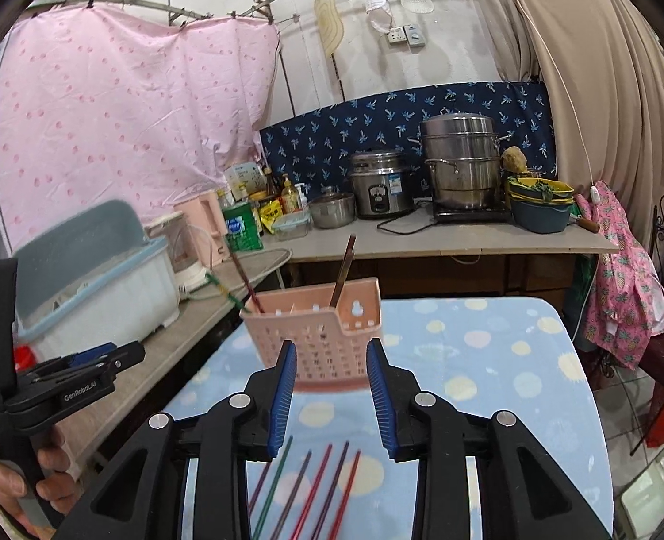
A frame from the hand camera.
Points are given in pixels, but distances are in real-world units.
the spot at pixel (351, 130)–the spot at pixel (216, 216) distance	0.752 metres.
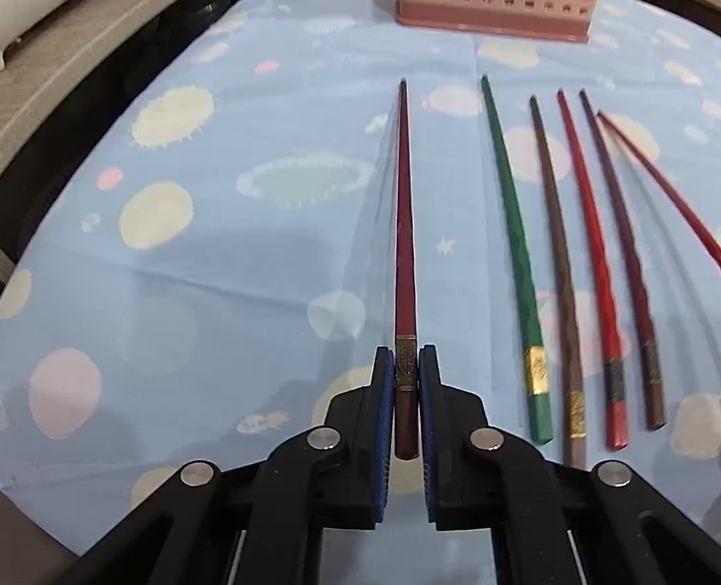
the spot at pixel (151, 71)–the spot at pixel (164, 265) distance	0.544 metres.
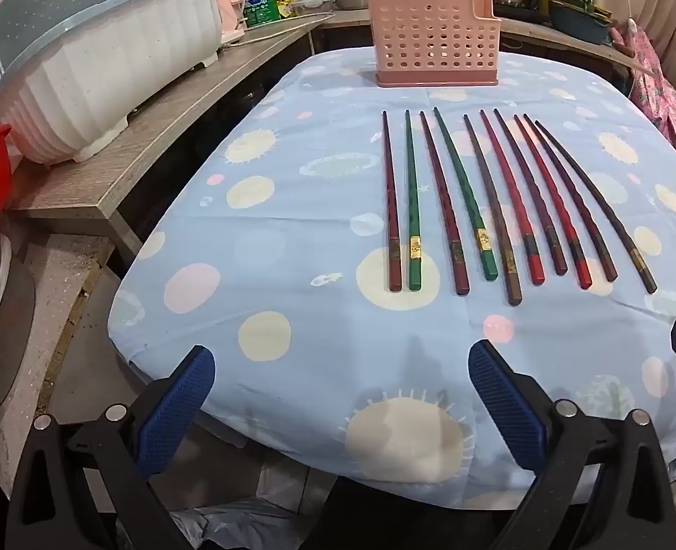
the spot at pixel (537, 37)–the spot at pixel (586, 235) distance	0.766 metres.
